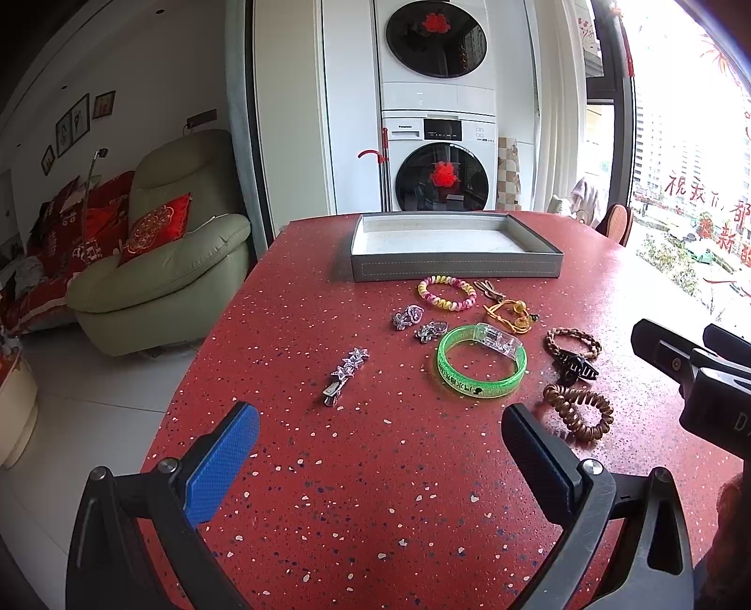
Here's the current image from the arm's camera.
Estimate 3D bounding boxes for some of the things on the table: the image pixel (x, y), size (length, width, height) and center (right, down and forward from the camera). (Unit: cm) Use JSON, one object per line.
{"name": "brown spiral hair tie", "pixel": [564, 400], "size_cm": [6.0, 3.5, 2.1], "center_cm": [14.4, 7.4, 15.9]}

